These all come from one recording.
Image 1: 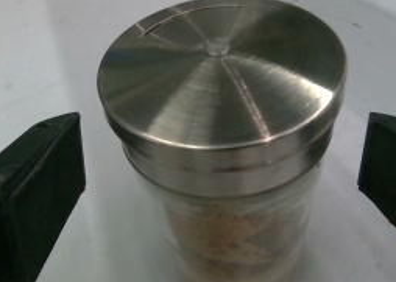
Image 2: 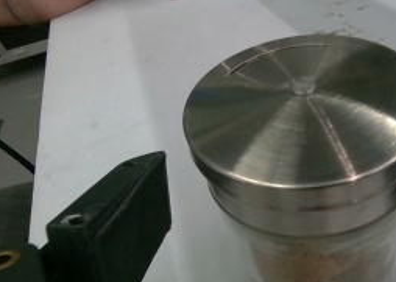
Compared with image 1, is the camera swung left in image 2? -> Yes.
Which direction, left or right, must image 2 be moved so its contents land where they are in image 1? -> Left.
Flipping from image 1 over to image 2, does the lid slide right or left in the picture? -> Right.
